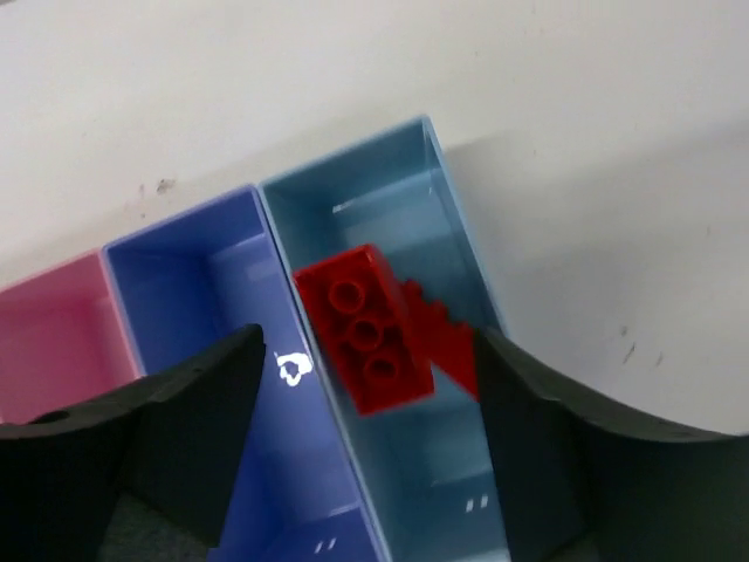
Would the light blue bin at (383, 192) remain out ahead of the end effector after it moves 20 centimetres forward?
no
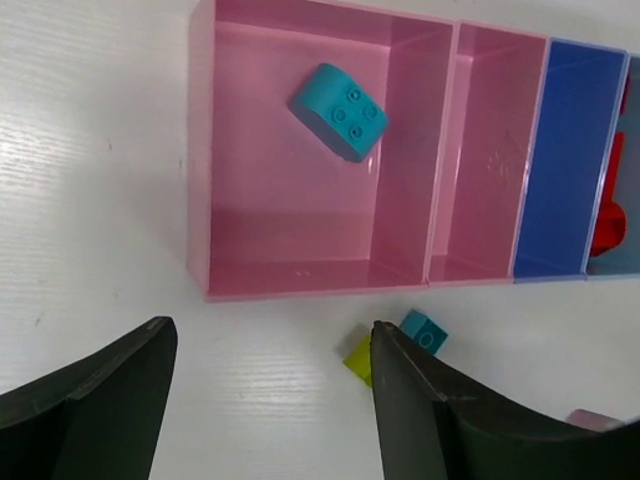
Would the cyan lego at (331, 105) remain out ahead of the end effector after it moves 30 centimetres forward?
no
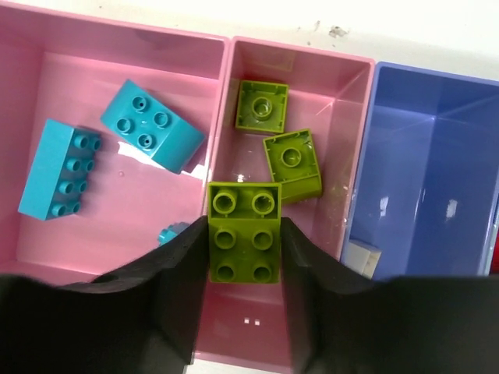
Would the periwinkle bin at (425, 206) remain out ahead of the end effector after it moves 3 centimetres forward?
yes
